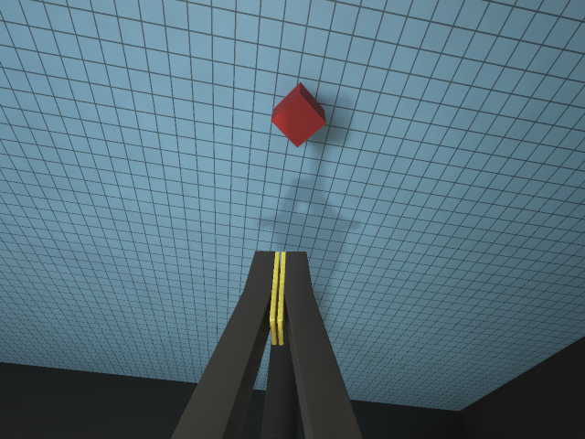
The cube at x=299, y=115 lies at roughly twenty-five centimetres from the camera.
The surface at x=390, y=384 lies at roughly sixty-nine centimetres from the camera.
Of the surface at x=573, y=285 and the surface at x=124, y=63, the one farther from the camera is the surface at x=573, y=285.
